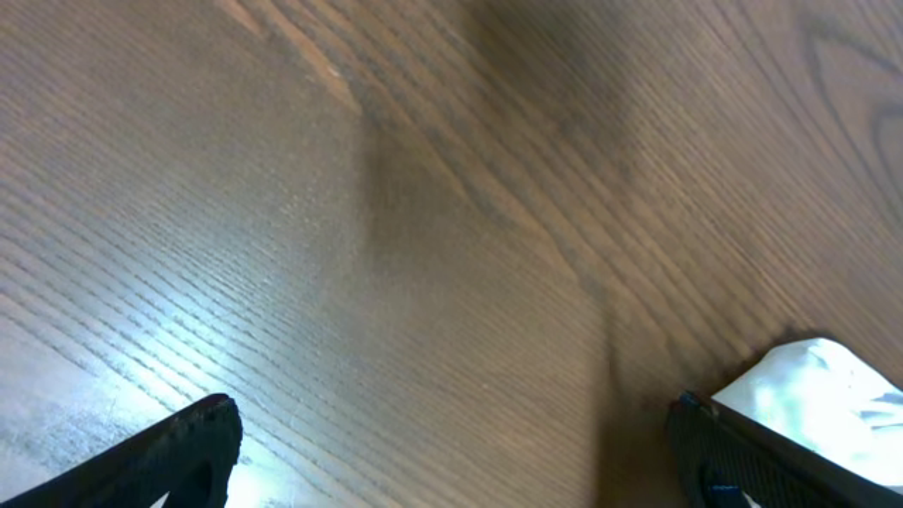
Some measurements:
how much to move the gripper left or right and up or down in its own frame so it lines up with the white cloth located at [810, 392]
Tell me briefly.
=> It's 0.250 meters to the right and 0.155 meters down.
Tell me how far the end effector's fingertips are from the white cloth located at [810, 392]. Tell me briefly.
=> 0.341 meters.
